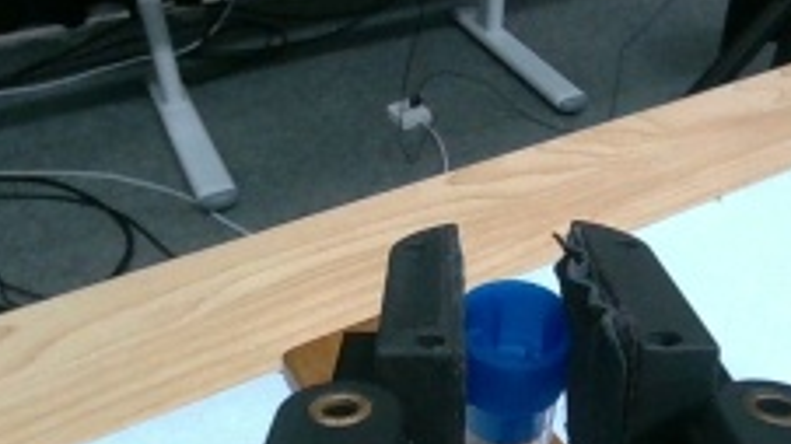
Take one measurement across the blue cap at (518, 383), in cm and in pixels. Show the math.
Physical size ≈ 2.1 cm
Edges: (518, 281), (518, 442)
Size in pixels = 442 − 281 = 161 px
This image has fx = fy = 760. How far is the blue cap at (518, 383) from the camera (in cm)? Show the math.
Distance = focal length × physical size / size in pixels = 760 × 2.1 / 161 = 9.9 cm
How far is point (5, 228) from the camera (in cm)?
131.3
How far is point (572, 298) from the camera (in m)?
0.093
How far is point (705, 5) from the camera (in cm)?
200.5
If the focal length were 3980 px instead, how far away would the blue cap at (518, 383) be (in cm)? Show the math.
Distance = focal length × physical size / size in pixels = 3980 × 2.1 / 161 = 51.9 cm
